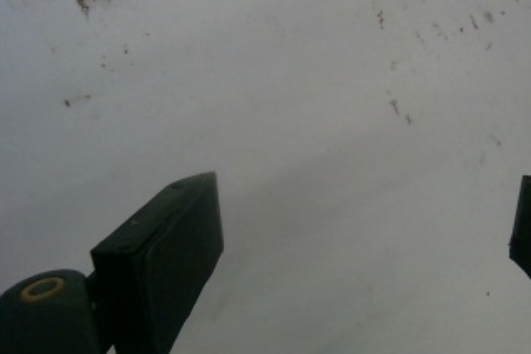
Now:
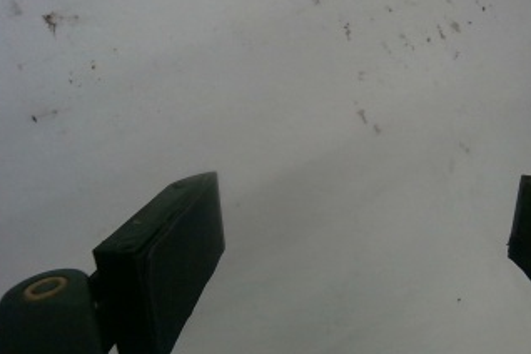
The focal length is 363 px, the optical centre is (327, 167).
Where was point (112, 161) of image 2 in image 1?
[145, 147]
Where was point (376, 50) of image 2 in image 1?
[409, 40]
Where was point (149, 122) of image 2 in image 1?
[181, 109]
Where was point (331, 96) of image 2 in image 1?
[364, 85]
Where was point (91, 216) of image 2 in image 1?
[123, 203]
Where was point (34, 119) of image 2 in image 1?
[67, 103]
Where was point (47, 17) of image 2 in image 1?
[80, 0]
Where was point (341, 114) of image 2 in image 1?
[373, 104]
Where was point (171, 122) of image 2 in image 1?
[203, 109]
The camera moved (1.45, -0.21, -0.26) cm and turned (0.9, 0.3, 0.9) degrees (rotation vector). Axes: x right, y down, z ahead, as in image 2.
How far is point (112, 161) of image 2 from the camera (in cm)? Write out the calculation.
Match in image 1: (145, 147)
Lens distortion: small
Corrected for the turn = (145, 147) rotated by (-0.9, -0.3, -0.9) degrees = (142, 156)
Shift in x = 142 − 112 = 30 px
Pixels from centre = 142 − 327 = -185 px
Depth = (focal length × move right − pixels from centre × move ahead) / shift = (363 × 1.45 − (-185) × (-0.26)) / 30 = (526.35 − 48.1) / 30 = 478.25 / 30 = 15.9 cm
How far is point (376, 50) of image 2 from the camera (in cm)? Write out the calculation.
Match in image 1: (409, 40)
Lens distortion: small
Corrected for the turn = (409, 40) rotated by (-0.9, -0.3, -0.9) degrees = (405, 45)
Shift in x = 405 − 376 = 29 px
Pixels from centre = 405 − 327 = 78 px
Depth = (focal length × move right − pixels from centre × move ahead) / shift = (363 × 1.45 − 78 × (-0.26)) / 29 = (526.35 − (-20.28)) / 29 = 546.63 / 29 = 18.8 cm
